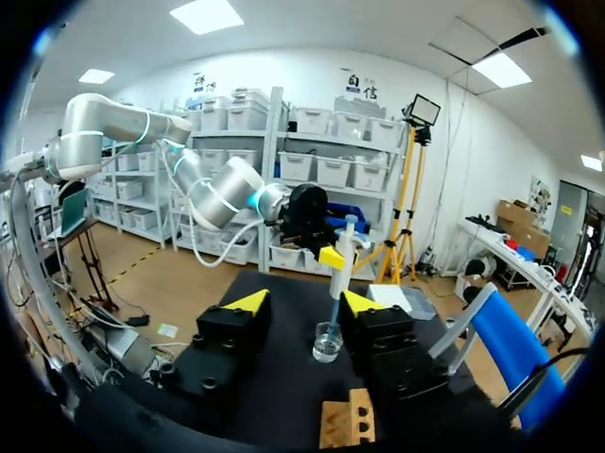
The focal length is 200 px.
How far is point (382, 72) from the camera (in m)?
1.758
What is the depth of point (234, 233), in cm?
203.0
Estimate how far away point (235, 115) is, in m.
1.585
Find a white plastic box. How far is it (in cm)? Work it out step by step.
Pixel: (333, 170)
Edge pixels: (318, 170), (348, 174)
Apparent span = √((348 − 318)² + (174 − 170)²) = 30 px
Real span ≈ 24.7 cm
Distance = focal length × real span ÷ apparent span = 200 × 24.7 ÷ 30 = 164.7 cm
